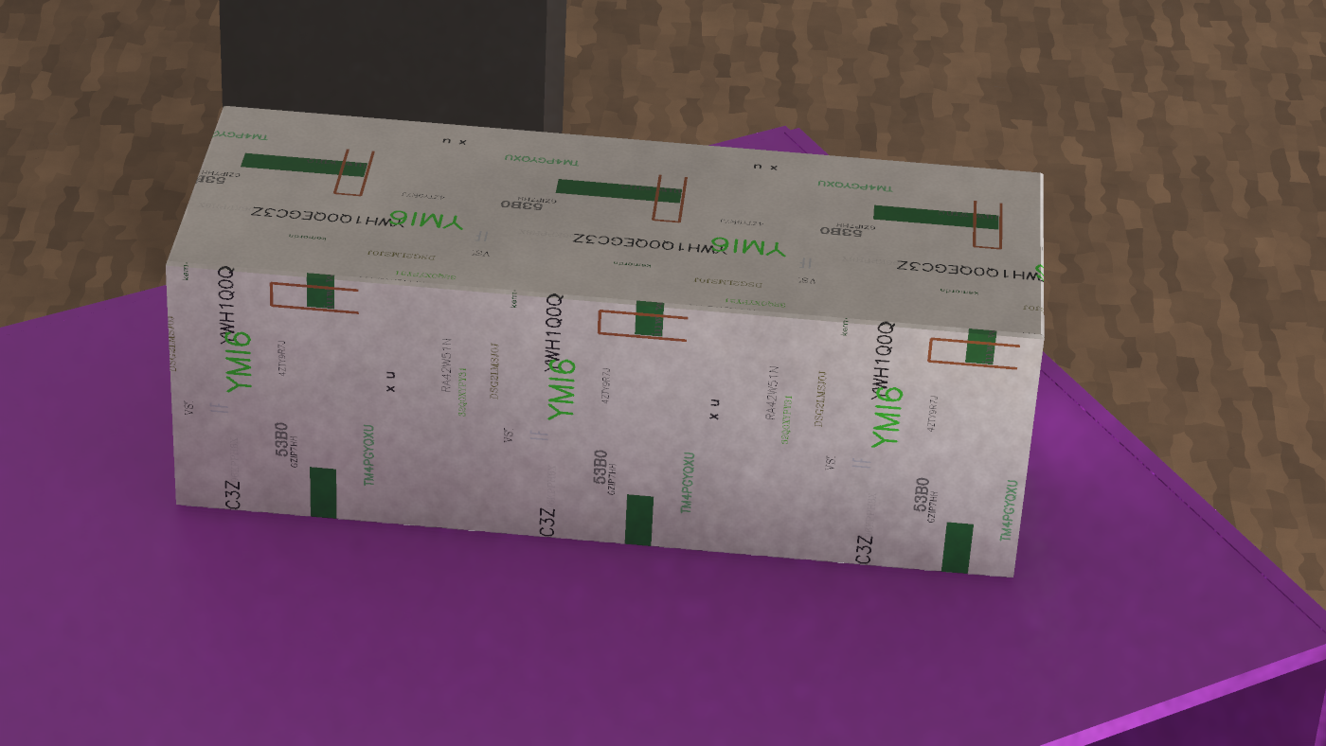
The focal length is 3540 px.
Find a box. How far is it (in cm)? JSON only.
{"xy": [608, 340], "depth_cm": 84.2}
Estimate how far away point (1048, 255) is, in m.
2.909
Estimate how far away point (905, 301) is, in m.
0.841
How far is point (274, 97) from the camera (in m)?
2.561
